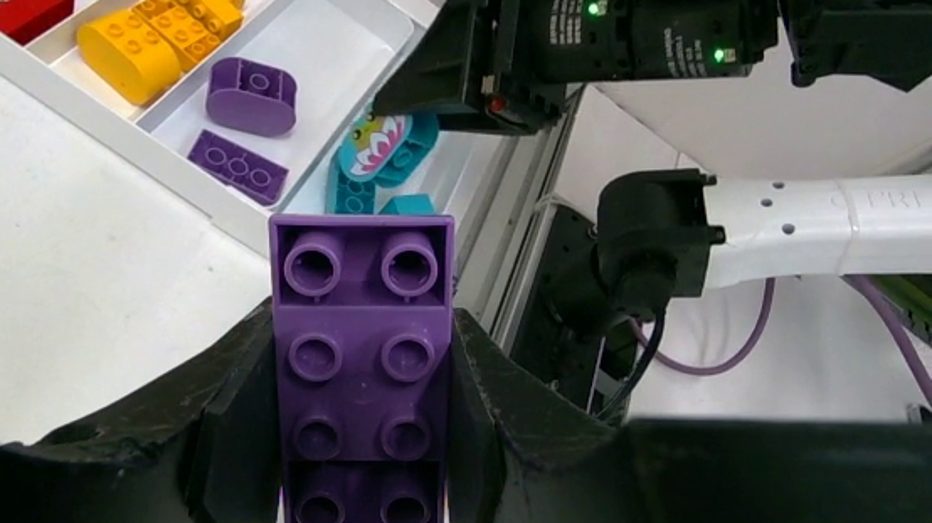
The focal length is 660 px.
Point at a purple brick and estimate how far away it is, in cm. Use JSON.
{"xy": [227, 162], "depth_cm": 44.8}
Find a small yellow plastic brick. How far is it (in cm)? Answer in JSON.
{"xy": [121, 49], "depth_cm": 42.3}
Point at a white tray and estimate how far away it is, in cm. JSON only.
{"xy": [317, 24], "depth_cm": 57.6}
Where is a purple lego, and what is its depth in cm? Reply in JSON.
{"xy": [362, 281], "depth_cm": 12.3}
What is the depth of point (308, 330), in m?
0.119
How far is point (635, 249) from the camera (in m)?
0.429
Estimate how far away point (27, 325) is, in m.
0.359
